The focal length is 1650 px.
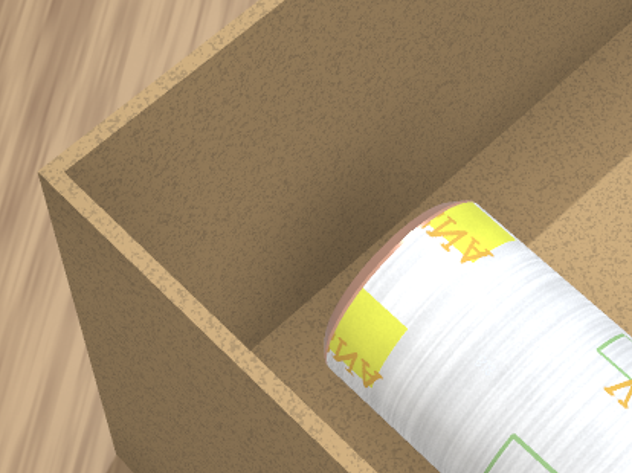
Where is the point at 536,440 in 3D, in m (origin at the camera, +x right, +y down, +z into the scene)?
(0.059, 0.055, 0.442)

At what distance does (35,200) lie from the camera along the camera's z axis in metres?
0.550

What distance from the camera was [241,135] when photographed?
411mm

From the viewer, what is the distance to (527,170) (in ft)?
1.816

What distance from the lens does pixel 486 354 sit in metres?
0.450

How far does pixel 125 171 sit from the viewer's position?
0.379 m

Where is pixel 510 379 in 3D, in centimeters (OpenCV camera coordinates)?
(5.3, 3.9, 44.7)

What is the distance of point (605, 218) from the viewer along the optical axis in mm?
545

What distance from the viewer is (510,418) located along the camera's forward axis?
0.446 metres

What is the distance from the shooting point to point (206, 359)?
35.1 cm

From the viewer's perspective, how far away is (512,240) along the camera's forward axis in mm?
477

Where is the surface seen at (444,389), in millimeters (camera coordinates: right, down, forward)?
(36, 42, 454)
